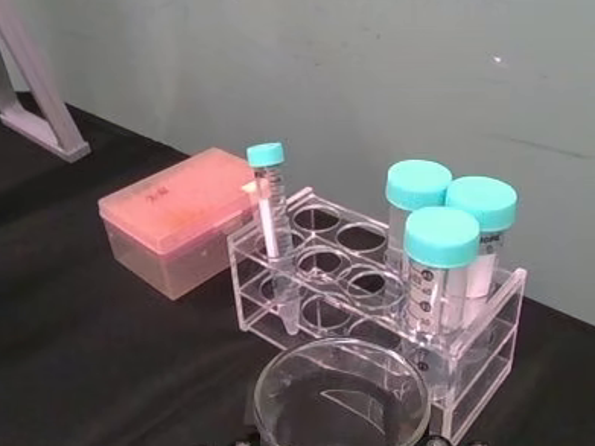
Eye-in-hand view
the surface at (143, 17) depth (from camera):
103.4 centimeters
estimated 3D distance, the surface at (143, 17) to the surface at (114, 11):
9.5 centimeters
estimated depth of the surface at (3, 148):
64.8 centimeters
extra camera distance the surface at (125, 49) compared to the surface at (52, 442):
78.0 centimeters
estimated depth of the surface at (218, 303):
42.4 centimeters
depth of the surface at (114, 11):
109.1 centimeters
